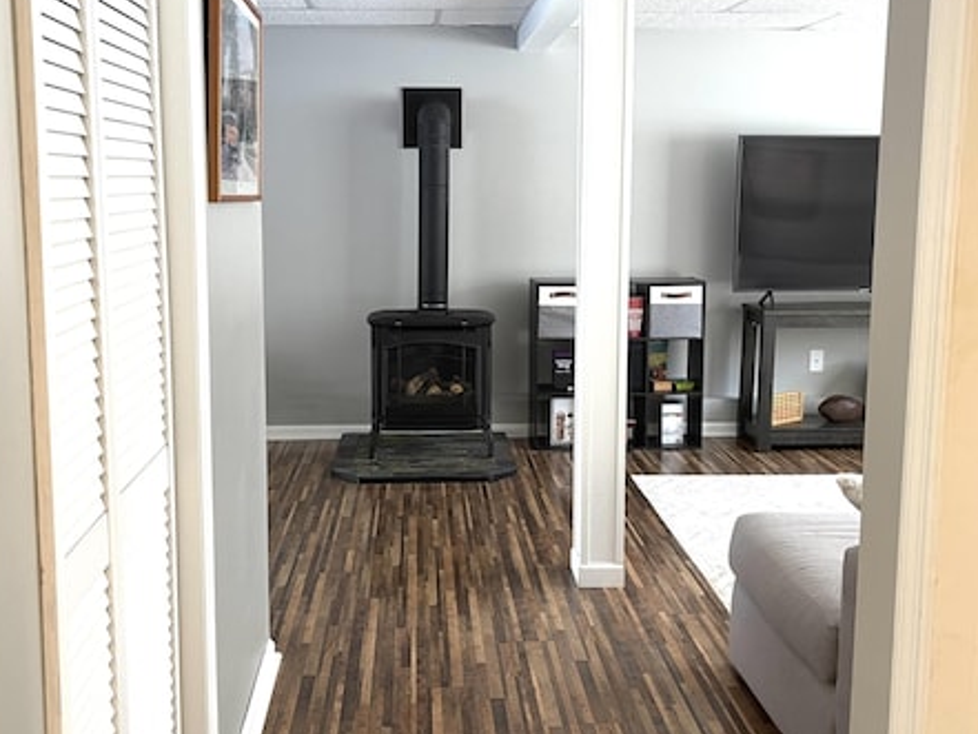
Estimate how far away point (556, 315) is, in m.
5.879
